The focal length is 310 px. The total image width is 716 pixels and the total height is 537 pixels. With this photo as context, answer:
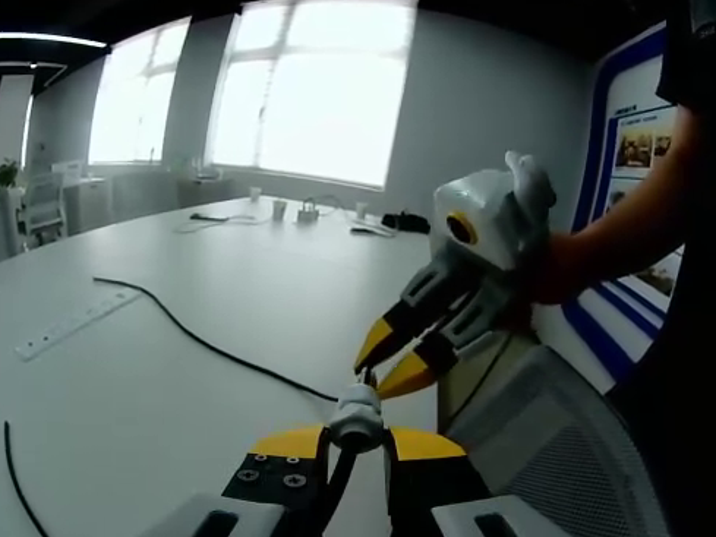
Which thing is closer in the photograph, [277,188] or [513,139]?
[513,139]

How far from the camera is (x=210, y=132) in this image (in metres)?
2.719

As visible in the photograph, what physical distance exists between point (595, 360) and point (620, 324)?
0.272 metres

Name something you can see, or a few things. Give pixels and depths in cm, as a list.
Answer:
- gland (353,414): 11.0 cm

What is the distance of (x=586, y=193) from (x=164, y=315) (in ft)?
7.793

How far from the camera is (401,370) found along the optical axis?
0.218 m

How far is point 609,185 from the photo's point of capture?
1448 millimetres

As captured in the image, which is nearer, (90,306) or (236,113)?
(90,306)

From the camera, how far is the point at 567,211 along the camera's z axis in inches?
81.26

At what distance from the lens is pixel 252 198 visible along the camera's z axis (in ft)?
6.318

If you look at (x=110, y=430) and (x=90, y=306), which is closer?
(x=110, y=430)

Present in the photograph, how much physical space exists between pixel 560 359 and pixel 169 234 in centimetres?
111.9

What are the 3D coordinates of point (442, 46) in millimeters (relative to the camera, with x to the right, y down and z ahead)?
(690, -1832, 1988)

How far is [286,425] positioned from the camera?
1.045ft

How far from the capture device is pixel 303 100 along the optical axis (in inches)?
96.93

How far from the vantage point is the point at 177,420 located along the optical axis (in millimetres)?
278

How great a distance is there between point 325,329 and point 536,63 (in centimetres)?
268.7

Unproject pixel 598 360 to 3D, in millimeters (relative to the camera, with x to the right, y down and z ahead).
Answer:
(1383, 499, 1325)
